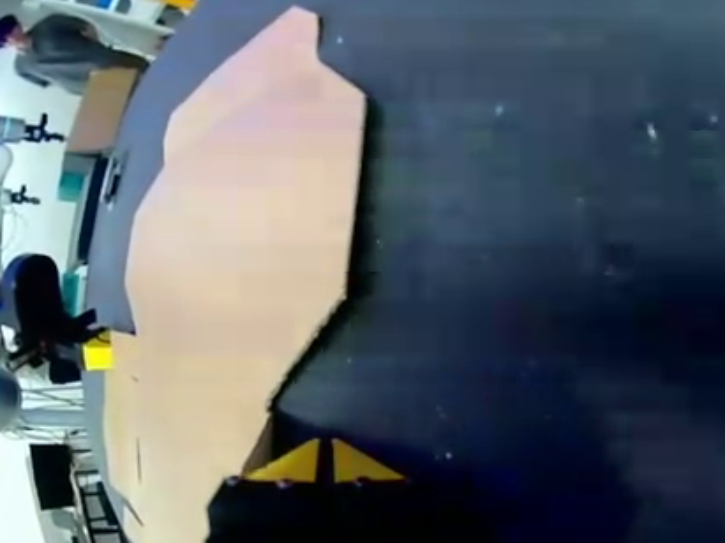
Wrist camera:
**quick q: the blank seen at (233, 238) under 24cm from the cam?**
Yes.

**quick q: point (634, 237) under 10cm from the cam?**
Yes.

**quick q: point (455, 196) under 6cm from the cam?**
No.

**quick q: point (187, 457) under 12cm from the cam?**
No.

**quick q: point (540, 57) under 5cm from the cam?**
No.

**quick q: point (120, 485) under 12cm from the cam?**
No.

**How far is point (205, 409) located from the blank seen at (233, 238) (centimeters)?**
8.1cm.

